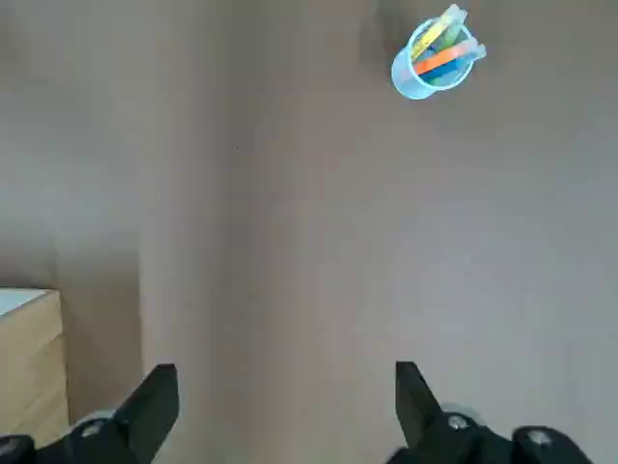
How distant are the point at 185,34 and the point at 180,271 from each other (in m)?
0.369

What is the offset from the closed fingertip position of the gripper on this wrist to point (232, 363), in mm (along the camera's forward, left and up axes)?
(501, 129, -175)

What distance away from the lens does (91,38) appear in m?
0.553

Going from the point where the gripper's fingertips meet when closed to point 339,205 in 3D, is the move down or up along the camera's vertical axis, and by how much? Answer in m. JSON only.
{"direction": "up", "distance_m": 0.101}

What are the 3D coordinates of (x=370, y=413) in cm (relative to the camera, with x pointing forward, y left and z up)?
(68.5, -11.0, -33.0)

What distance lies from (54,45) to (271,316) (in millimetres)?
534

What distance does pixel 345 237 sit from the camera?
2.044 feet

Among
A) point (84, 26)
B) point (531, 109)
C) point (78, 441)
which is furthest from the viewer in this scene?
point (531, 109)

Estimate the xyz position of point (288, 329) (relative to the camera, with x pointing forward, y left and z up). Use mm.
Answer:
(649, 38, -166)

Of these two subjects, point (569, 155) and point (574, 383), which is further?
point (574, 383)

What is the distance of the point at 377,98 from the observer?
1.917 feet

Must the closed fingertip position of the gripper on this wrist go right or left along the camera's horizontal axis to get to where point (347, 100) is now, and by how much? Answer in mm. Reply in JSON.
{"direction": "right", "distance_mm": 66}

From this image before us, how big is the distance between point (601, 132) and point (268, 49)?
55.2cm

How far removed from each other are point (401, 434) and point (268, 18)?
74.9 cm

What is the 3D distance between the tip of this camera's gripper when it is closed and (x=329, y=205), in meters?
0.469

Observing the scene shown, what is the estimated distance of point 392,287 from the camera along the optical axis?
2.107ft

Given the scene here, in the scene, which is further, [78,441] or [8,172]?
[8,172]

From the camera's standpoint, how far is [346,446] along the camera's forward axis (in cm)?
69.5

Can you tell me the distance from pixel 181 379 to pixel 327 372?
0.260 meters

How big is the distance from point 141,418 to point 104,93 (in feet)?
1.949

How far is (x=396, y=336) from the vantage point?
0.659 meters

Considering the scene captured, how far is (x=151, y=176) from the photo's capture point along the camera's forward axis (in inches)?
23.33

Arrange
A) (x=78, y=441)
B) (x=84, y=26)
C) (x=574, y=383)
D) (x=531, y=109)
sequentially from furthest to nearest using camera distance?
(x=574, y=383)
(x=531, y=109)
(x=84, y=26)
(x=78, y=441)

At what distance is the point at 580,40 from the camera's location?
0.580 m

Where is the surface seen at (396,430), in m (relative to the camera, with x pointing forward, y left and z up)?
(0.693, -0.161, -0.368)

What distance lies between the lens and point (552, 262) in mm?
645
